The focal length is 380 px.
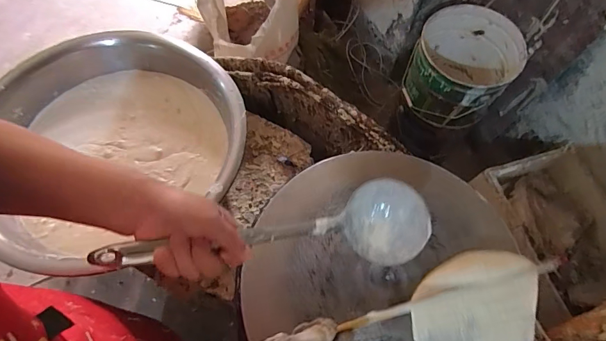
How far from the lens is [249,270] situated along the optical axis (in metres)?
0.535

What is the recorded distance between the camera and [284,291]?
51.4cm

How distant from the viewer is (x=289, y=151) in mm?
889

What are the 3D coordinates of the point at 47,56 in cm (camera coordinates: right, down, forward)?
(-53.3, -23.7, 80.3)

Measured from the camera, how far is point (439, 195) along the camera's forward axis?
0.577 metres

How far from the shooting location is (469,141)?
1.685 meters

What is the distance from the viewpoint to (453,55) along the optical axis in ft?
4.479

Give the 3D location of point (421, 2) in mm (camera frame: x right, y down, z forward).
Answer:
(422, -598, 1374)

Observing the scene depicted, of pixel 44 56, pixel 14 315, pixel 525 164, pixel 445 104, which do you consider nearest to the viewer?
pixel 14 315

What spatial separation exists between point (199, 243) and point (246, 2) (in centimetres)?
119.0

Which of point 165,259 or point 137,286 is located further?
point 137,286

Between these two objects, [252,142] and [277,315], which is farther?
[252,142]

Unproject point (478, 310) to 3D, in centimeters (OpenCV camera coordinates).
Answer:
(22.4, 17.9, 49.1)

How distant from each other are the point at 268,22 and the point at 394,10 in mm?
726

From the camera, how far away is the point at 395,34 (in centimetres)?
159.0

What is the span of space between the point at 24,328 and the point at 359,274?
36.0 cm

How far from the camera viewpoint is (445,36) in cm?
130.4

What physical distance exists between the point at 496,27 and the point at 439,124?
33.4cm

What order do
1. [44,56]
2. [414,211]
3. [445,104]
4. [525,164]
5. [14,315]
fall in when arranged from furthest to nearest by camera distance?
[525,164] > [445,104] > [44,56] > [414,211] > [14,315]

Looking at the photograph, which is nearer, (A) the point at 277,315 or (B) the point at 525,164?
(A) the point at 277,315

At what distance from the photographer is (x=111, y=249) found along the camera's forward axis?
342 millimetres

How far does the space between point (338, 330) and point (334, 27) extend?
163.3cm

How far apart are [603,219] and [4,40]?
100.92 inches
